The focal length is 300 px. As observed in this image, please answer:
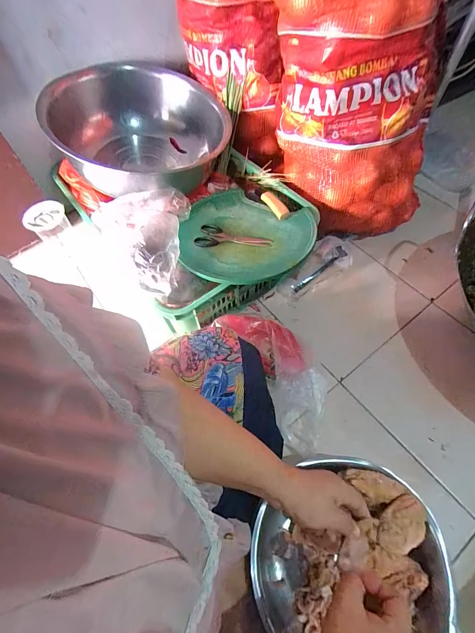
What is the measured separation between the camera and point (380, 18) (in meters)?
0.459

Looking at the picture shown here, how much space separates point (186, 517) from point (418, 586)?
34.4 centimetres

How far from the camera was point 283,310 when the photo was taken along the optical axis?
0.693 m

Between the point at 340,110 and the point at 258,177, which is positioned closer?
the point at 340,110

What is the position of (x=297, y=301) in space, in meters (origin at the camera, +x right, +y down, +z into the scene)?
(0.137, -0.034, 0.697)

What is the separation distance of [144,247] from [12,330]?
1.119 ft

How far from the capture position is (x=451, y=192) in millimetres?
888

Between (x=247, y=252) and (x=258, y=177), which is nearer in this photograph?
(x=247, y=252)

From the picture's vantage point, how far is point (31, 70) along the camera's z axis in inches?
25.24

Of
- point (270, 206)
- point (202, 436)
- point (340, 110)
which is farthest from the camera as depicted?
point (270, 206)

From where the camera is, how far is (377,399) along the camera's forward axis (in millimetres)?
588

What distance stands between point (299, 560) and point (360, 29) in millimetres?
811

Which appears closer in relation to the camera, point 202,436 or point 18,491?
point 18,491

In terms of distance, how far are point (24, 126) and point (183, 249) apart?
464 millimetres

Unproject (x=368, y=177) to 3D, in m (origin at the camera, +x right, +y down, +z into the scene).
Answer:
(0.264, -0.280, 0.614)

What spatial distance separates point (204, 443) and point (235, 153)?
0.685 metres

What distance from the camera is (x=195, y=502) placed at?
13.45 inches

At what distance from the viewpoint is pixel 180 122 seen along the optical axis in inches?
29.10

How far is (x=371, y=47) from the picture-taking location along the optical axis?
1.515 feet

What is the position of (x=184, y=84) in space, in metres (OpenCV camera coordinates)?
(-0.125, -0.543, 0.715)

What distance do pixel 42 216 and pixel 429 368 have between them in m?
0.877

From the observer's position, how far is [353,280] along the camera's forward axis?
0.713 meters

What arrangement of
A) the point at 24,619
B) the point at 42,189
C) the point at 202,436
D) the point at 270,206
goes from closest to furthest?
the point at 24,619
the point at 202,436
the point at 270,206
the point at 42,189
